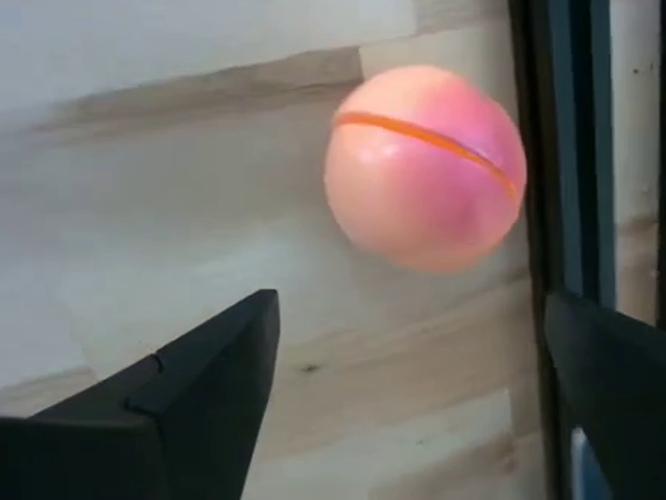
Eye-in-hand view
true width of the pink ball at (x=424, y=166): 2.0in
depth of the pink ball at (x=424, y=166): 4.4in
